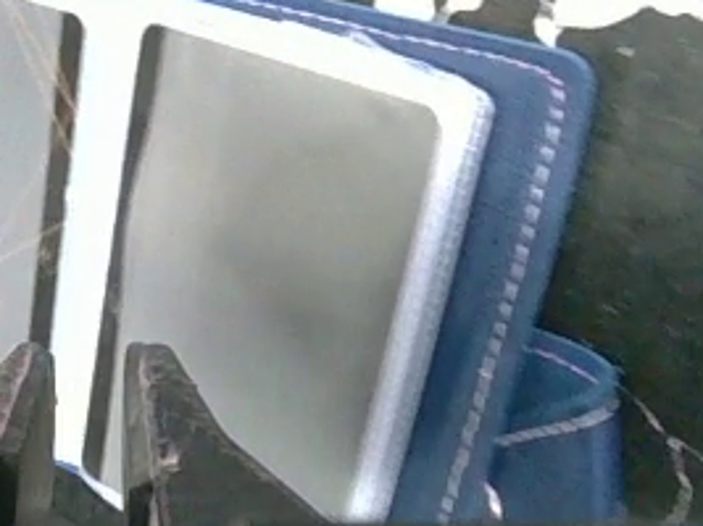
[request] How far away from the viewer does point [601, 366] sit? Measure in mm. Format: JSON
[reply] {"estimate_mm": 173}
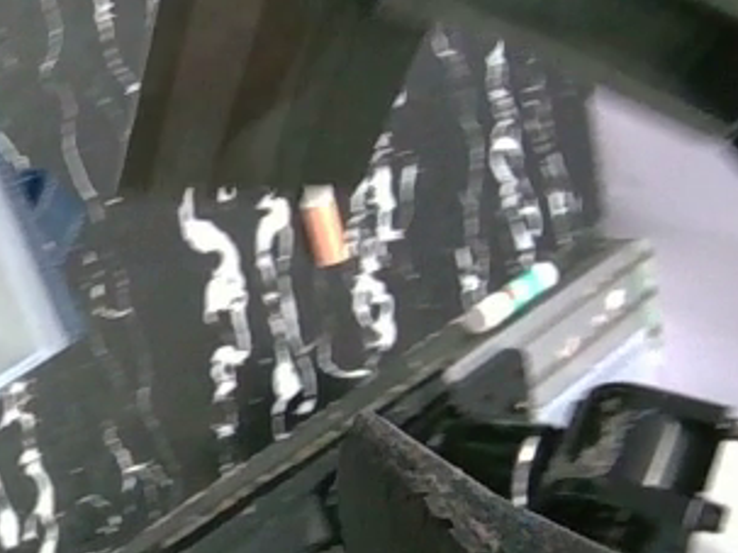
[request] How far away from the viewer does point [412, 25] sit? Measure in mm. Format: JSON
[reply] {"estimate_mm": 193}
